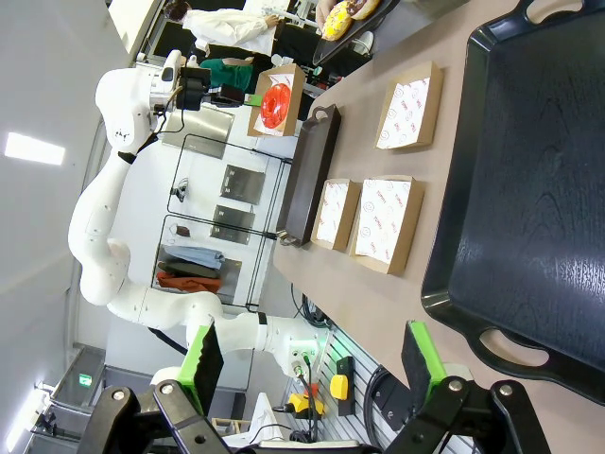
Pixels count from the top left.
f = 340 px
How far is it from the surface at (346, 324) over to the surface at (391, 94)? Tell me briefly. Looks like 42.4 cm.
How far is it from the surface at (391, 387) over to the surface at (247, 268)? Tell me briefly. Looks like 383.1 cm.
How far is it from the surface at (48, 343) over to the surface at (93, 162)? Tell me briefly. Looks like 207.2 cm.
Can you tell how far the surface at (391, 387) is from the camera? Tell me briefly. Estimated at 62.2 cm.
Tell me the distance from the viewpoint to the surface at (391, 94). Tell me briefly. That's 57.3 cm.
